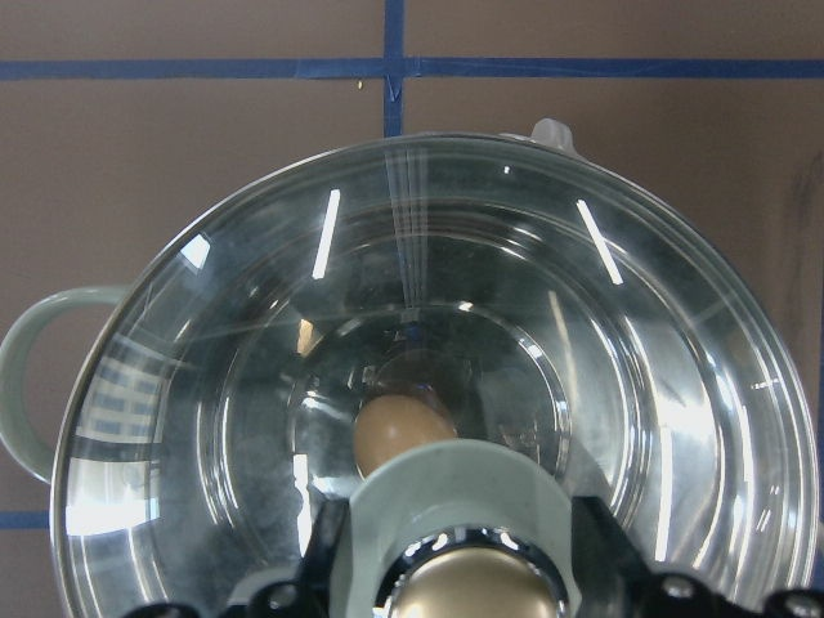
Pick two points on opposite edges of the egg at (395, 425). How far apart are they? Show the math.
True size ≈ 4.0 cm
Edge pixels: (353, 444), (433, 409)
Apparent size = √((433 - 353)² + (444 - 409)²) = 87 px
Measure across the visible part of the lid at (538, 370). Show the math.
True size ≈ 22.1 cm
Edge pixels: (80, 379), (790, 366)
Apparent size = √((790 - 80)² + (379 - 366)²) = 710 px
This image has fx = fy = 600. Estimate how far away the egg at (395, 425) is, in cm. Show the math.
Distance from the camera = focal length · true size / apparent size = 600 · 4.0 / 87 = 27.6 cm
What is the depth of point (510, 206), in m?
0.20
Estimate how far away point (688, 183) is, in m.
0.32
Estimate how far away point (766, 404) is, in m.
0.19
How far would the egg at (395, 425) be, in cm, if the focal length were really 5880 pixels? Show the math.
Distance from the camera = focal length · true size / apparent size = 5880 · 4.0 / 87 = 270.3 cm
